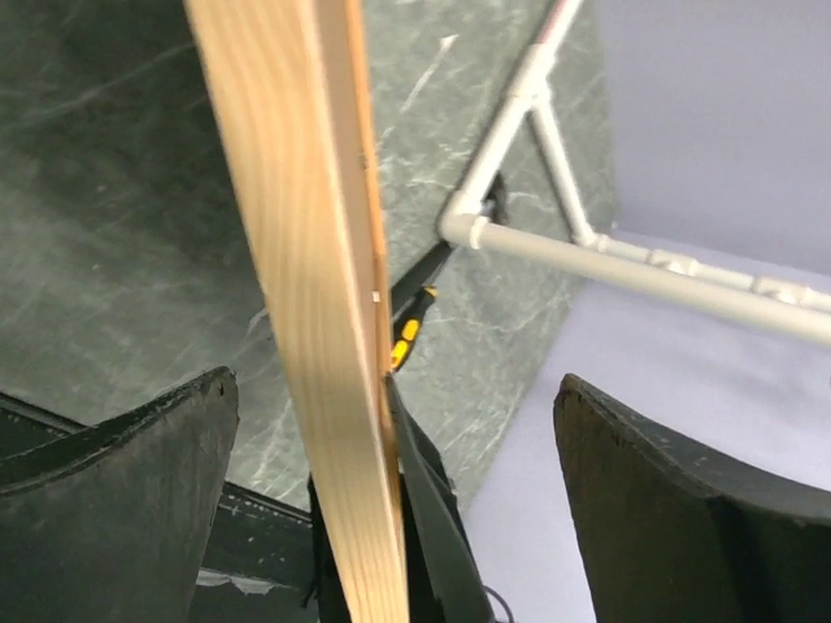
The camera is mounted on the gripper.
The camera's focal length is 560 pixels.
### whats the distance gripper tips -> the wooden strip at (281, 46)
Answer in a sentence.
The straight-line distance between the gripper tips and the wooden strip at (281, 46) is 84 millimetres.

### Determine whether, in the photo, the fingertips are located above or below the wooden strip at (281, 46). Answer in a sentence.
The fingertips appear below the wooden strip at (281, 46) in the photo.

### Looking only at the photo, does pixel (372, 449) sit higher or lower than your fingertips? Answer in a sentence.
In the photo, pixel (372, 449) appears lower than the fingertips.

